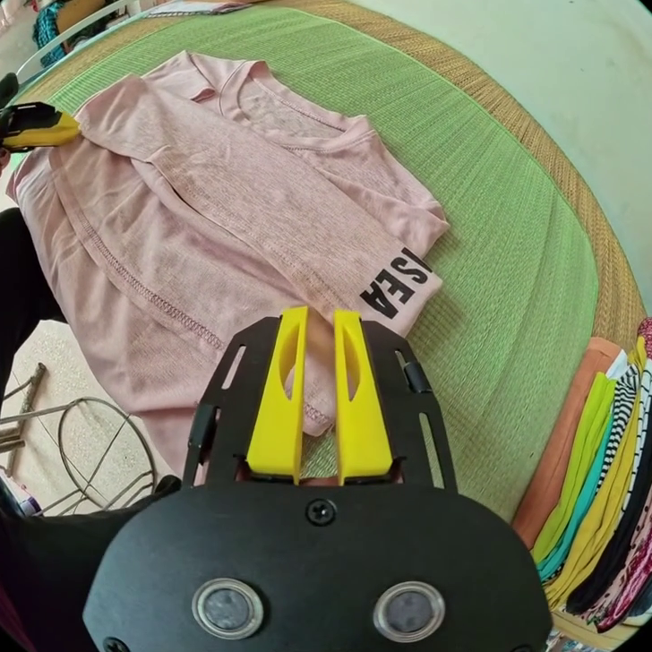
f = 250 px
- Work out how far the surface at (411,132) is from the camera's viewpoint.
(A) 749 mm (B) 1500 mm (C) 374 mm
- C
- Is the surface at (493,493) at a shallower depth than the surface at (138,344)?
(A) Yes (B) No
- B
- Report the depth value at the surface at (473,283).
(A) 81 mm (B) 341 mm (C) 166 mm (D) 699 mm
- B
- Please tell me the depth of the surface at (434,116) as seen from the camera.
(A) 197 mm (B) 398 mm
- B
